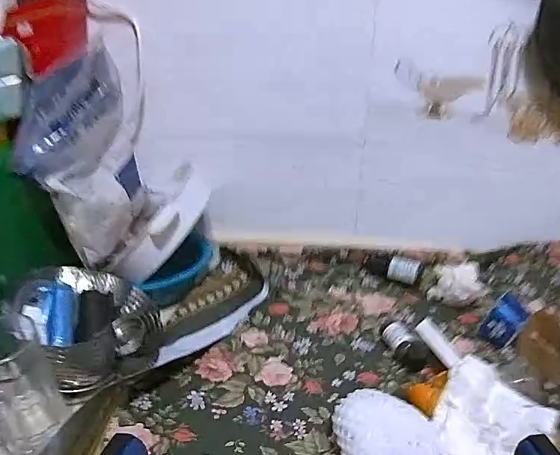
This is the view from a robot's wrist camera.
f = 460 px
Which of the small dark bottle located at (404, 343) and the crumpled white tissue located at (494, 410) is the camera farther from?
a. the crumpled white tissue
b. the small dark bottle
b

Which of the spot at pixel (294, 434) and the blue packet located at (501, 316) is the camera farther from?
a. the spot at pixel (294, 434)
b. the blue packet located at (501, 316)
b

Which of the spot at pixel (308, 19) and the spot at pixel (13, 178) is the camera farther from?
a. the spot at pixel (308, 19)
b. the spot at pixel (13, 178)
a

